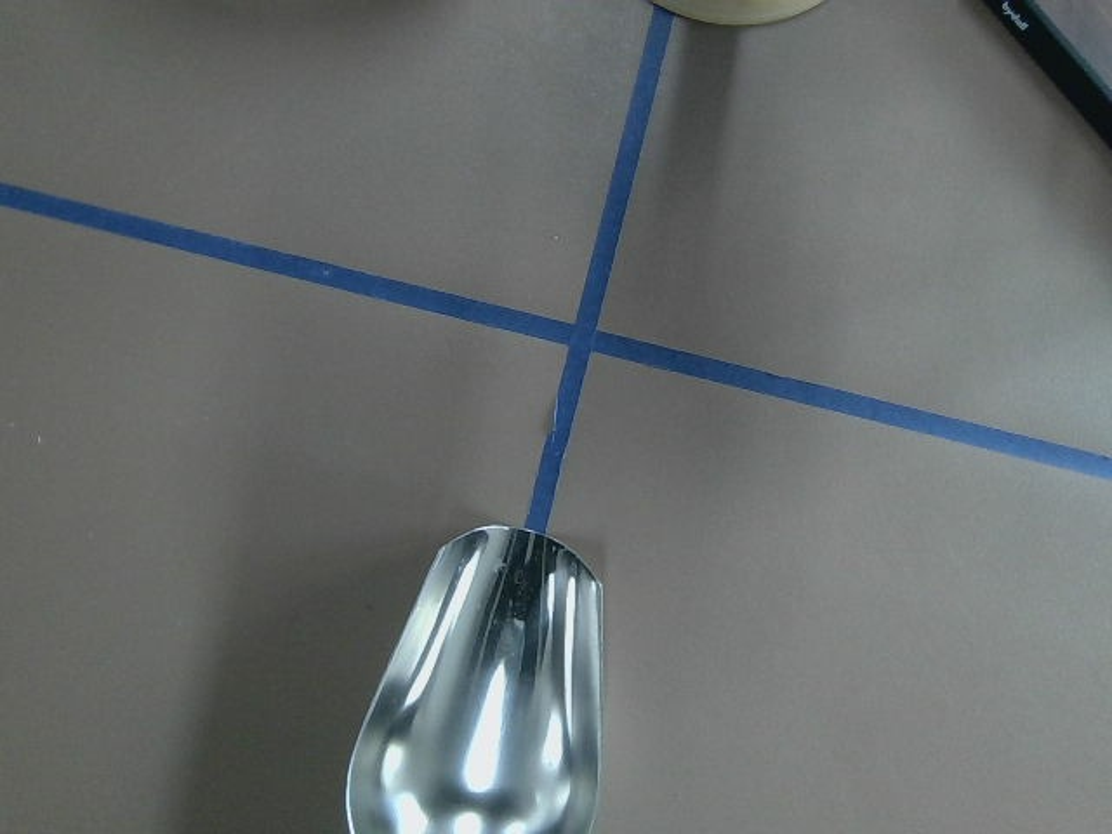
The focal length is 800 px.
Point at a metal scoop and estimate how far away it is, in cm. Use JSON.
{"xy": [480, 737], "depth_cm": 31.8}
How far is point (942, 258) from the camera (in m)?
0.367
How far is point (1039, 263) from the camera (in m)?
0.368
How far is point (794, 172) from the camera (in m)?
0.367
